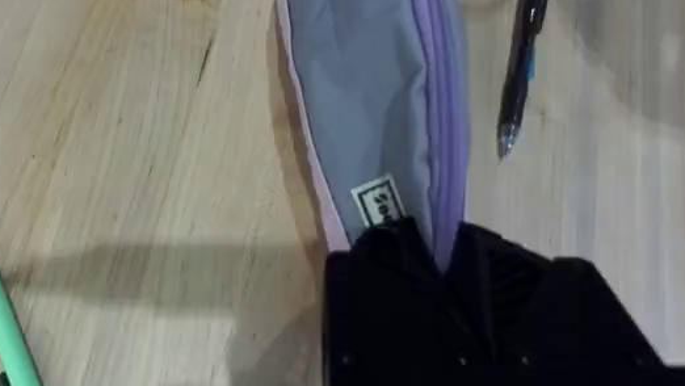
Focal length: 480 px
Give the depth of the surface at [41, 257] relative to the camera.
223 millimeters.

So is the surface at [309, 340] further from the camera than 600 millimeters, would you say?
No.

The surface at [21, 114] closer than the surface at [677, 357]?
Yes.

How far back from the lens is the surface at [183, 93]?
259 millimeters.

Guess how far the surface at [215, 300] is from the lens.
238 millimeters.

